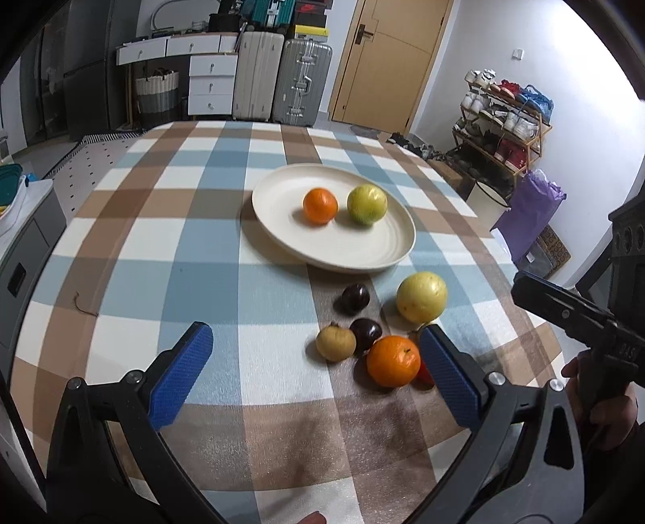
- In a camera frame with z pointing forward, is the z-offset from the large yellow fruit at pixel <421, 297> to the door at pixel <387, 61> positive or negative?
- Positive.
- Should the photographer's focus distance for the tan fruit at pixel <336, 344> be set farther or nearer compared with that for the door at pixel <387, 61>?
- Nearer.
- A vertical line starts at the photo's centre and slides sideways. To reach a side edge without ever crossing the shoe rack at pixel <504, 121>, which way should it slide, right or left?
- Left.
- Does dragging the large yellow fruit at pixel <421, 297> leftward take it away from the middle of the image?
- No.
